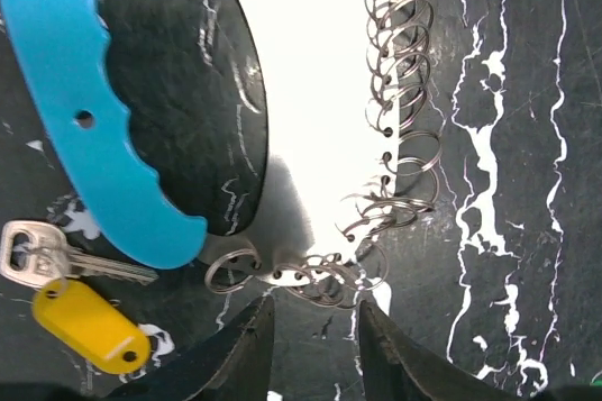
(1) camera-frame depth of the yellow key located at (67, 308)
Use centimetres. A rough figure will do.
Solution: The camera is separated from the yellow key located at (67, 308) by 16cm.
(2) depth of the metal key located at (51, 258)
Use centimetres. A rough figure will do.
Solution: The camera is separated from the metal key located at (51, 258) by 16cm.
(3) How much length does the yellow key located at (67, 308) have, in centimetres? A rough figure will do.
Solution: At its longest, the yellow key located at (67, 308) measures roughly 5cm.
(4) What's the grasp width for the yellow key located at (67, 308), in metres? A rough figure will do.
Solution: To fit around the yellow key located at (67, 308), the fingers should spread 0.02m.
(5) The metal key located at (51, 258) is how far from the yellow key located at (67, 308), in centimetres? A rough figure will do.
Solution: The yellow key located at (67, 308) and the metal key located at (51, 258) are 2cm apart.
